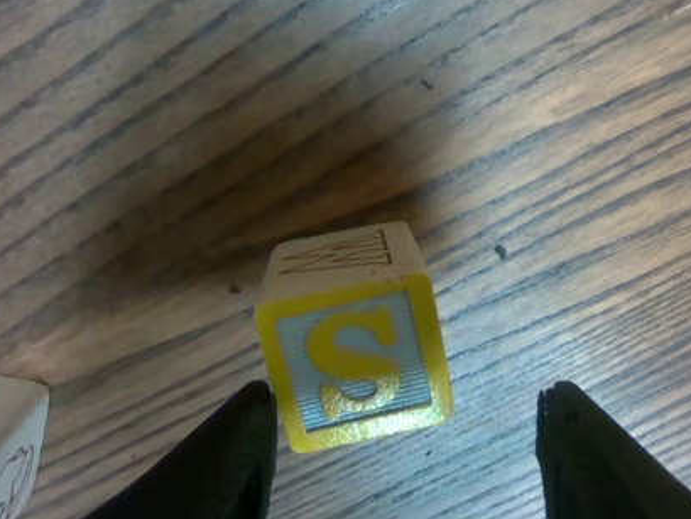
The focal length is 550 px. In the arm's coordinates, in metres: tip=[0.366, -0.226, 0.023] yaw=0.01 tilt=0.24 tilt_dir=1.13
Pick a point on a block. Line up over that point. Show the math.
Block: at (345, 316)
Where the gripper would land: (397, 412)
Gap right in the image ~ -0.008 m
Gap up in the image ~ 0.018 m
Image right, in the arm's axes = (cos(yaw), sin(yaw)) = (cos(0.01), sin(0.01)) = (1.000, 0.010)
Image up, in the arm's axes = (-sin(yaw), cos(yaw)) = (-0.010, 1.000)
Move = gap right * image right + gap up * image up = -0.008 * (1.000, 0.010) + 0.018 * (-0.010, 1.000) = (-0.008, 0.018) m
Goal = tip + move = (0.366, -0.226) + (-0.008, 0.018) = (0.358, -0.208) m
Distance to move = sqrt((-0.008)**2 + 0.018**2) = 0.01970 m
Lined up to begin with (within 0.02 m)? 0.01970 < 0.02, so yes
